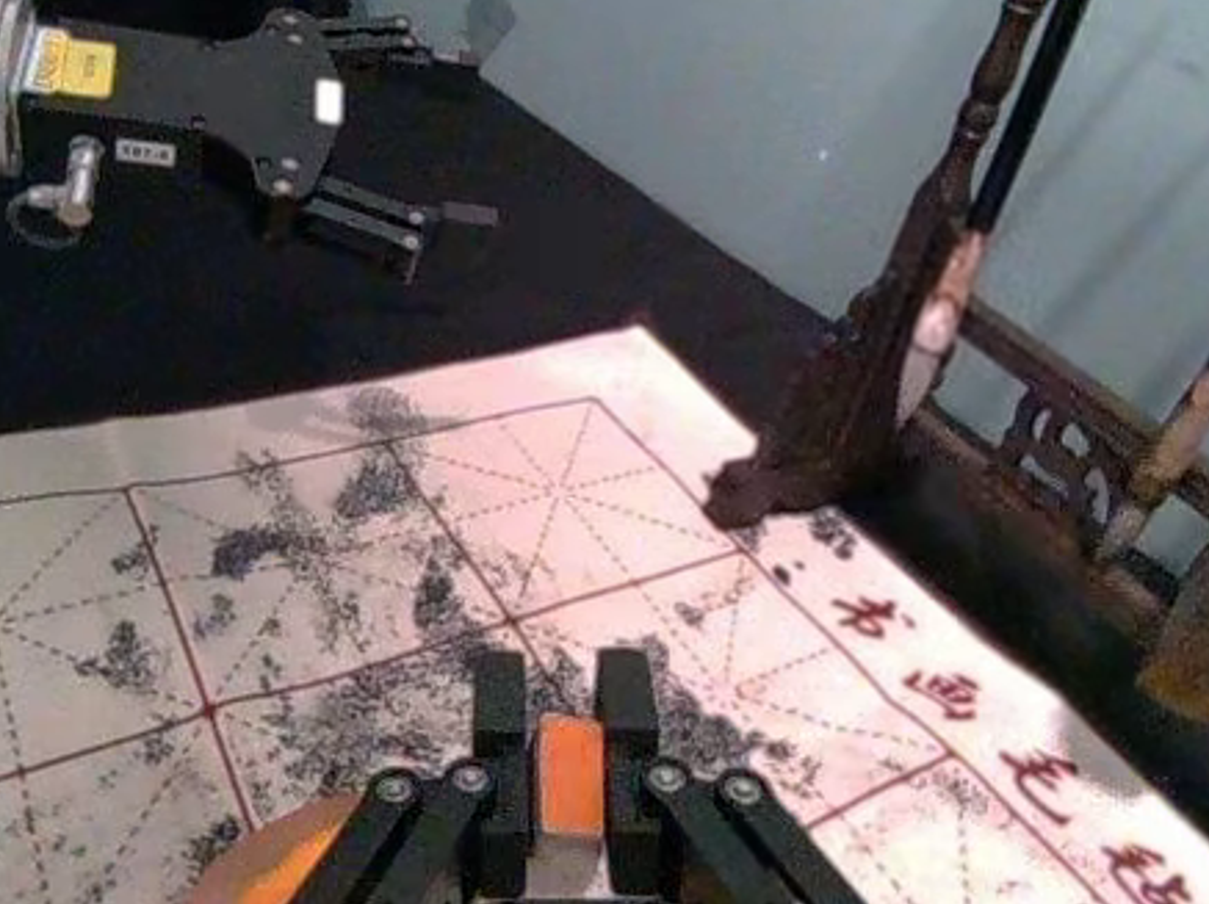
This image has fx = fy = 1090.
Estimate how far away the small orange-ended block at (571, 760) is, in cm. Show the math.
Actual span ≈ 1.5 cm
Opposite edges: (571, 717), (571, 839)
Span in the image = 839 - 717 = 122 px
Distance = focal length · actual span / span in the image = 1090 · 1.5 / 122 = 13.4 cm
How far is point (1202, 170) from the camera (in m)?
0.397
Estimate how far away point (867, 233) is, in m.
0.528
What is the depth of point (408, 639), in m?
0.336
